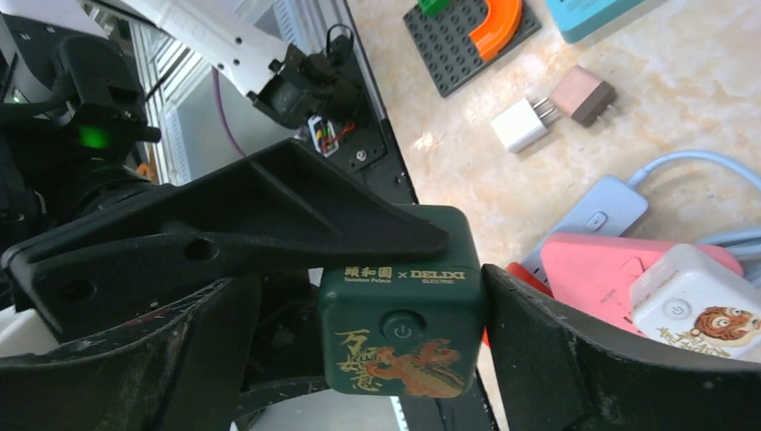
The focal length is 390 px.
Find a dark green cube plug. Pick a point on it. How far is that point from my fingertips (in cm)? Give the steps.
Where the fingertips would meet: pixel (370, 271), depth ≈ 14.9 cm
Dark green cube plug: pixel (403, 309), depth ≈ 12.2 cm
Ahead = object depth − fingertip depth = 12.2 − 14.9 = -2.7 cm
Right of the fingertips ≈ 1.1 cm
Down from the fingertips ≈ 0.8 cm
Distance = √(ahead² + right² + down²) = √((-2.7)² + 1.1² + 0.8²) = 3.0 cm
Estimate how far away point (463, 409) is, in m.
0.453
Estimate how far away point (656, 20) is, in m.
0.352
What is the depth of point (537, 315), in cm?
9.7
